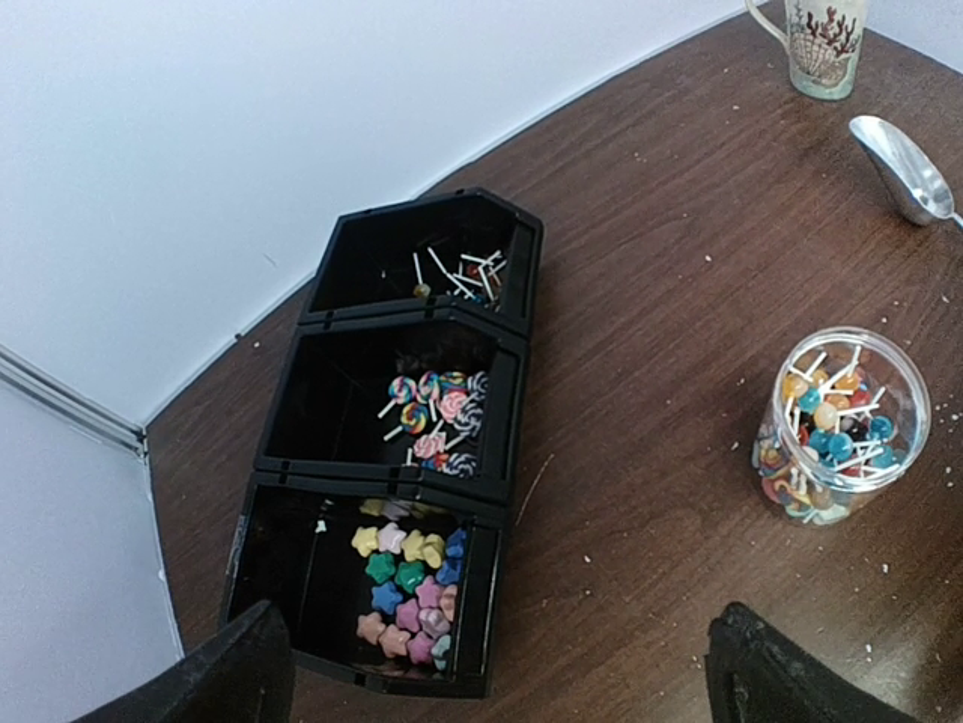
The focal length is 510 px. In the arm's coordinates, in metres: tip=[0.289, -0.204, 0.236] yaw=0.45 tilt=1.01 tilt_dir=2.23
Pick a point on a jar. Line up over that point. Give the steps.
Jar: at (844, 430)
Going straight down, the gripper lands at: (618, 648)
Gap right in the image ≈ 0.144 m
Gap up in the image ≈ 0.094 m
Image right, in the arm's axes = (cos(yaw), sin(yaw)) = (cos(0.45), sin(0.45)) = (0.900, 0.435)
Image up, in the arm's axes = (-sin(yaw), cos(yaw)) = (-0.435, 0.900)
Move = gap right × image right + gap up × image up = 0.144 × (0.900, 0.435) + 0.094 × (-0.435, 0.900) = (0.089, 0.147) m
Target = tip + move = (0.289, -0.204) + (0.089, 0.147) = (0.378, -0.057) m
Distance to move = √(0.089² + 0.147²) = 0.172 m
Lined up already (within 0.02 m)? 0.172 ≥ 0.02, so no
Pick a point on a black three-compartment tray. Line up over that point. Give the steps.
Black three-compartment tray: at (366, 332)
Going straight down, the gripper lands at: (618, 648)
Gap right in the image ≈ -0.151 m
Gap up in the image ≈ 0.212 m
Image right, in the arm's axes = (cos(yaw), sin(yaw)) = (cos(0.45), sin(0.45)) = (0.900, 0.435)
Image up, in the arm's axes = (-sin(yaw), cos(yaw)) = (-0.435, 0.900)
Move = gap right × image right + gap up × image up = -0.151 × (0.900, 0.435) + 0.212 × (-0.435, 0.900) = (-0.228, 0.125) m
Target = tip + move = (0.289, -0.204) + (-0.228, 0.125) = (0.061, -0.079) m
Distance to move = √((-0.228)² + 0.125²) = 0.260 m
Lined up already (within 0.02 m)? 0.260 ≥ 0.02, so no
